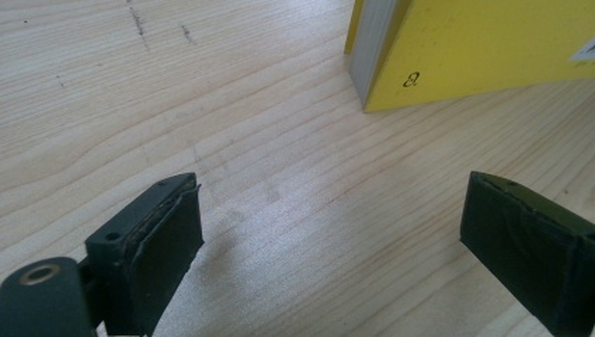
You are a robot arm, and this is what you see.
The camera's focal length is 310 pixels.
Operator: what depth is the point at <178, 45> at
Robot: That's 6.2in.
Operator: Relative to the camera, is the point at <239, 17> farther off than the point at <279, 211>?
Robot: yep
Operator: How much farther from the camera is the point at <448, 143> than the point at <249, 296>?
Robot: 1.2in.
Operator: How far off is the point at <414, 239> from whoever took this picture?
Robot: Depth: 4.8in.
